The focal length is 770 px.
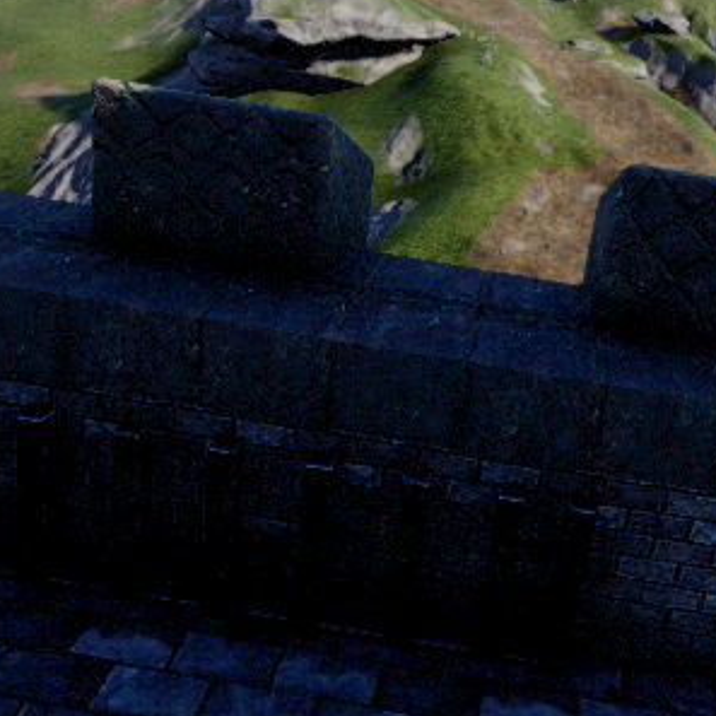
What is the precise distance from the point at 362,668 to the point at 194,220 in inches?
103

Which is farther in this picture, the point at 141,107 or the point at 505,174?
the point at 505,174

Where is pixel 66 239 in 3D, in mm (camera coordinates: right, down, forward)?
(-1678, -754, 4974)

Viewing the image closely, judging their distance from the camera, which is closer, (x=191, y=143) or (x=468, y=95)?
(x=191, y=143)

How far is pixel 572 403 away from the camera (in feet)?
12.8

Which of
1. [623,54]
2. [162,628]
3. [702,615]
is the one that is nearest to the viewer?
[702,615]

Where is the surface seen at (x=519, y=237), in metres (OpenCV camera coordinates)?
(6.58, -4.95, 30.56)

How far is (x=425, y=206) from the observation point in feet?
110

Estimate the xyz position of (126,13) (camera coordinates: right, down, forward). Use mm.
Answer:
(-19451, -29688, 66795)

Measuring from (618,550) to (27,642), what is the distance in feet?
10.1

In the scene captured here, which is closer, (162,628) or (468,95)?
(162,628)

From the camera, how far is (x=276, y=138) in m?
4.32

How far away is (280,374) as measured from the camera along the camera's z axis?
4.25 metres

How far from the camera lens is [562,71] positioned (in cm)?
4509

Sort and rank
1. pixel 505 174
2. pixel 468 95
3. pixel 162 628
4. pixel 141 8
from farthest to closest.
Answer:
pixel 141 8, pixel 468 95, pixel 505 174, pixel 162 628

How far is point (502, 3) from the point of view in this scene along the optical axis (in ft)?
181

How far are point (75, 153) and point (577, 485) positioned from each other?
48943 mm

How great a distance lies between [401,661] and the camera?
15.0 feet

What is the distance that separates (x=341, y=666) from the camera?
4529 mm

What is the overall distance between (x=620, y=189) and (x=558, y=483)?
1.62 m

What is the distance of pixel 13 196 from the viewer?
556cm

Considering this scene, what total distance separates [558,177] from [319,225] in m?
33.3

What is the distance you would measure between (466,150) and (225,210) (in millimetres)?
34009
